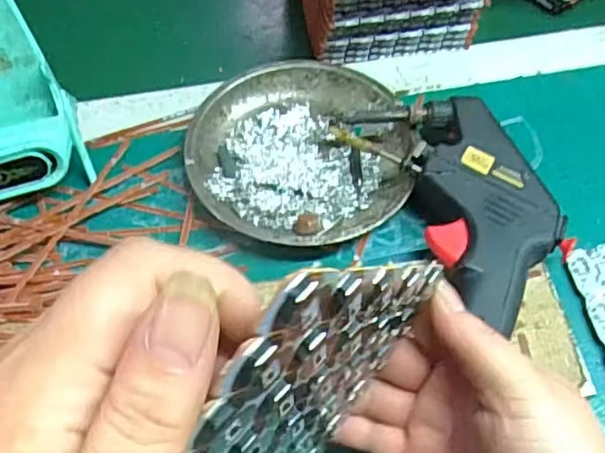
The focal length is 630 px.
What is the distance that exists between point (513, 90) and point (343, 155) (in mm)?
142

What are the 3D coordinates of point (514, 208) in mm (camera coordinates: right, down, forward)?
(119, -10, 356)

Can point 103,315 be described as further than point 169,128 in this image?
No

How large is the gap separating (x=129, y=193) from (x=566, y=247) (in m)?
0.26

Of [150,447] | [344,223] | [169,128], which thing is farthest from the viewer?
[169,128]

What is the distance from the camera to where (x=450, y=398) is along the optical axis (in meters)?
0.27

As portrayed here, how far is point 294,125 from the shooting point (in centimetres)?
42.6

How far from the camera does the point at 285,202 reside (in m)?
0.39

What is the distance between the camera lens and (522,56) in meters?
0.47

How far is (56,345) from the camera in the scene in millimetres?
132

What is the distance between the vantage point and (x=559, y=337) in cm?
34.4

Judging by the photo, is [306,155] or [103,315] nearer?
[103,315]

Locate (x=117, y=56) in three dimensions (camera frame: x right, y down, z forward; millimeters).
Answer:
(-133, -123, 456)

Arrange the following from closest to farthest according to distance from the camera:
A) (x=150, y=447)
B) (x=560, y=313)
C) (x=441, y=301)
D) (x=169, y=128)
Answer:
(x=150, y=447), (x=441, y=301), (x=560, y=313), (x=169, y=128)

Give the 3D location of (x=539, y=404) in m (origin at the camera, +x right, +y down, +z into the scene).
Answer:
(0.085, 0.064, 0.228)

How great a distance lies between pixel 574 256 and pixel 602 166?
0.08 m

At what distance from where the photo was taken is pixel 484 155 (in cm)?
37.2

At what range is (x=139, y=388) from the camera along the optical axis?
128 mm

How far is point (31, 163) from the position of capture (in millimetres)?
370

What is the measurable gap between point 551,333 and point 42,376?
0.29 meters

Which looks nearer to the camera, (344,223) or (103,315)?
(103,315)

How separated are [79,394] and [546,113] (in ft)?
1.32

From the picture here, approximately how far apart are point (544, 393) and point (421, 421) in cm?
6.5
